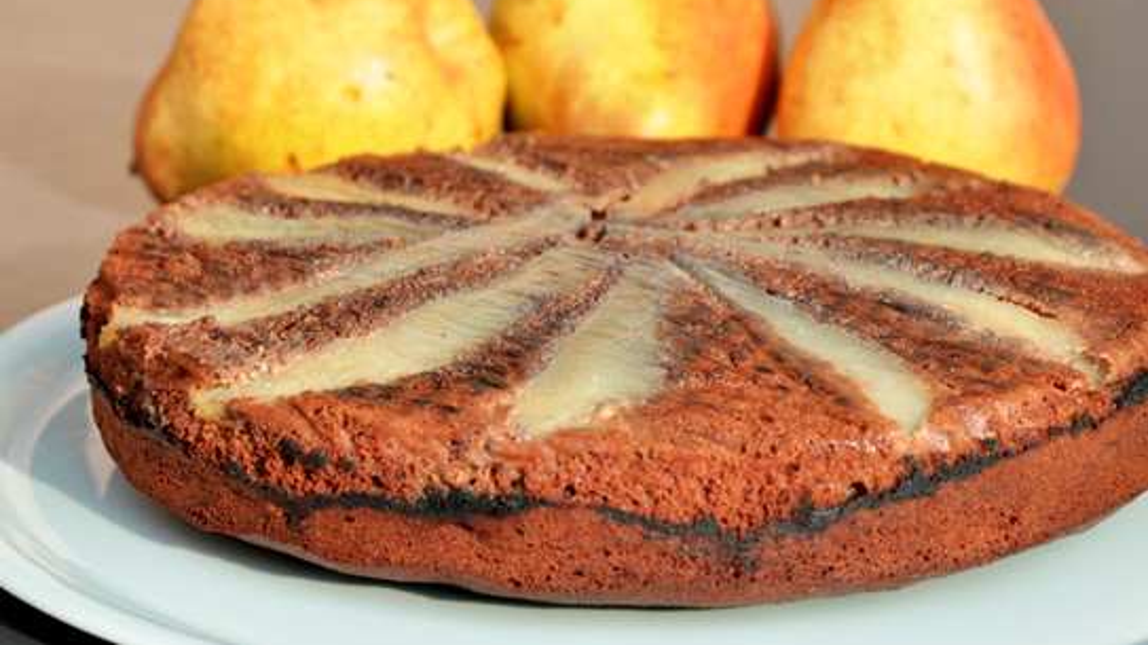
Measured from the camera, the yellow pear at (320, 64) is 68.7 centimeters away.
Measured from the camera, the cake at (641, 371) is 46.5 centimeters away.
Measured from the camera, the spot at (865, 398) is 46.1 centimeters away.
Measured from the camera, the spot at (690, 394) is 45.7 centimeters away.
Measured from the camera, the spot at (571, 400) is 45.5 centimeters away.
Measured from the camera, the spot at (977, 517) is 46.4 centimeters away.
